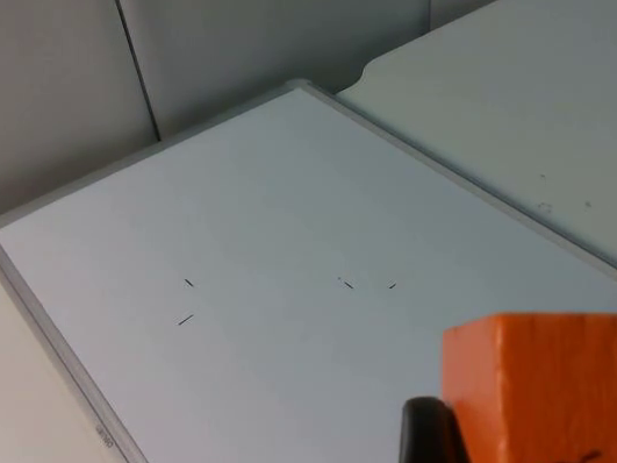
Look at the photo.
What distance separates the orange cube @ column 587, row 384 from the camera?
85 mm
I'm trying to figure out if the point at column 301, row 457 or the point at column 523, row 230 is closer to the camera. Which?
the point at column 301, row 457
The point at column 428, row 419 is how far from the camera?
104 mm
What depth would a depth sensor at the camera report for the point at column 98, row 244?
663 mm
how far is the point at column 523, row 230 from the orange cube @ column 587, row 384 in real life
558 mm
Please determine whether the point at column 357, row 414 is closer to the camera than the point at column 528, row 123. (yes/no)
yes
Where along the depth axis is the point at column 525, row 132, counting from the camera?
748 mm
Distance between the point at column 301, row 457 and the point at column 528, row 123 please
455 mm
